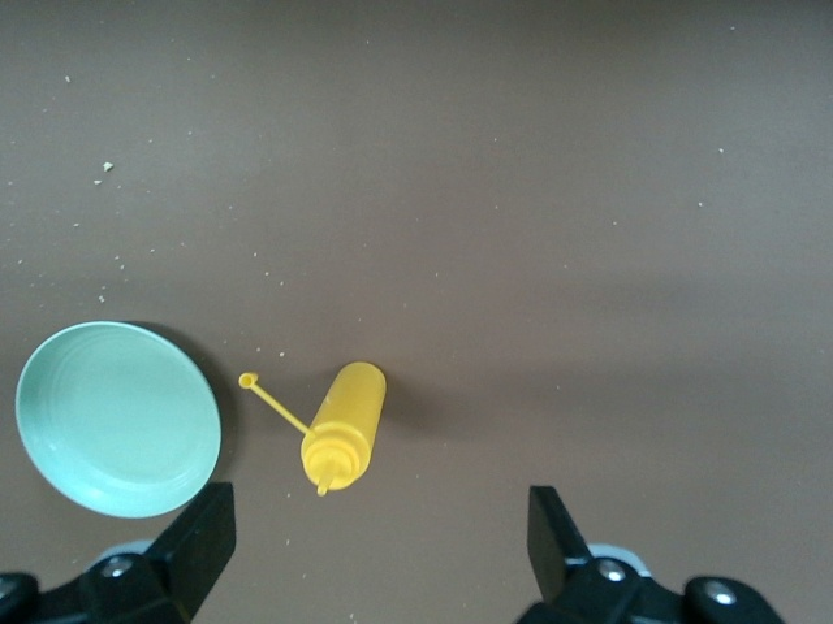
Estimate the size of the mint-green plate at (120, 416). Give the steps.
True span ≈ 19.5 cm
Edge pixels: (22, 371), (212, 466)
Apparent span = √((212 - 22)² + (466 - 371)²) = 212 px
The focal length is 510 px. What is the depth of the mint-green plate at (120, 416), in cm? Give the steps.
Distance = focal length · true span / apparent span = 510 · 19.5 / 212 = 46.9 cm
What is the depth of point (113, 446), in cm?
49.9
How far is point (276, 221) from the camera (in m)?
0.450
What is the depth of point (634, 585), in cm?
10.0
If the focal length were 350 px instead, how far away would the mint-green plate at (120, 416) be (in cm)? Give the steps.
Distance = focal length · true span / apparent span = 350 · 19.5 / 212 = 32.2 cm
